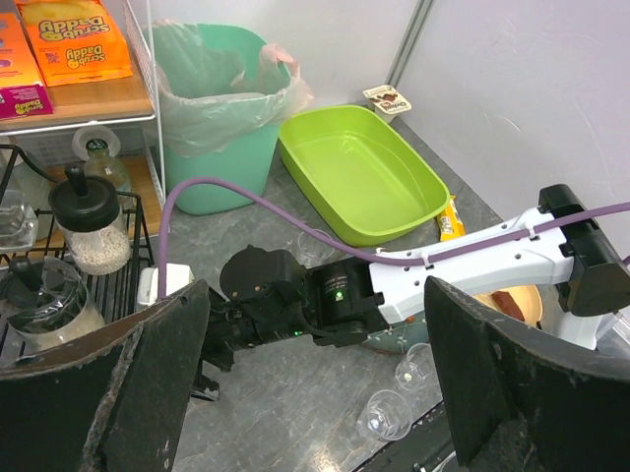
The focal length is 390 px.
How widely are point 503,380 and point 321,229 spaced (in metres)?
0.684

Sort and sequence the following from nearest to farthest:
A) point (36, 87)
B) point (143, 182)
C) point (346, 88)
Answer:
point (36, 87) < point (143, 182) < point (346, 88)

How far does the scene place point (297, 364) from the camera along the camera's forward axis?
0.597 meters

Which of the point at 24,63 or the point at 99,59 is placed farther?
the point at 99,59

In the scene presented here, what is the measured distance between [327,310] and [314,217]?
0.406 m

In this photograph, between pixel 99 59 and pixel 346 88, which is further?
pixel 346 88

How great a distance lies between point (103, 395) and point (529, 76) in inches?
37.82

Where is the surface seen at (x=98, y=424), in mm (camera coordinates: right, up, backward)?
(-44, -37, -75)

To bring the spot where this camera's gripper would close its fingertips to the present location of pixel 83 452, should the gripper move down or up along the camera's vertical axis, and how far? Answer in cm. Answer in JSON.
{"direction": "down", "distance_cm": 2.1}

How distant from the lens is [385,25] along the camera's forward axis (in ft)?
3.110

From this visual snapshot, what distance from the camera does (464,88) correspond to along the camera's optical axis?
947 millimetres

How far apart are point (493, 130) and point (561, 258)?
67.1 centimetres

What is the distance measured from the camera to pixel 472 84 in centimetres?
92.4

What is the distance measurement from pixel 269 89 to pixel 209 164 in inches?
6.25

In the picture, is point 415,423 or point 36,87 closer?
point 36,87

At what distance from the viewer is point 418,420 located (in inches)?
23.23

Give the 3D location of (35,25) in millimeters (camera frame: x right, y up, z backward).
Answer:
(-349, 260, -469)

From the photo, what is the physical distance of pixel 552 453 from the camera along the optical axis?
0.227 feet

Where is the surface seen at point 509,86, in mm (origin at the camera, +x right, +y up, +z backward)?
(421, 337, -855)

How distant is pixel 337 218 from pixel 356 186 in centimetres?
17.6

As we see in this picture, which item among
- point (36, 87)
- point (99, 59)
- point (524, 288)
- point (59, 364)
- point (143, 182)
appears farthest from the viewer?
point (524, 288)

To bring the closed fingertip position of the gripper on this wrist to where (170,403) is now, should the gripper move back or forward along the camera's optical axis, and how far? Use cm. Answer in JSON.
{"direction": "back", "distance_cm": 3.9}

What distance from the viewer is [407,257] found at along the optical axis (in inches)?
15.29

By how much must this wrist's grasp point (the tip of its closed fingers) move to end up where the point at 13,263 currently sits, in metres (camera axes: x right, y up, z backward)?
(-0.236, -0.001, -0.147)

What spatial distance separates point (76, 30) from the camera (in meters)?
0.485

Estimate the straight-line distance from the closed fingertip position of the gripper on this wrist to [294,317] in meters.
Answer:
0.236

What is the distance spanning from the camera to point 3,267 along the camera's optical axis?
0.569 metres
